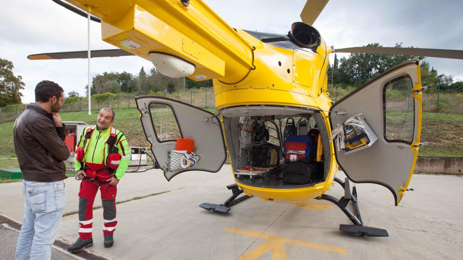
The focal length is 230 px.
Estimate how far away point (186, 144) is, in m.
4.207
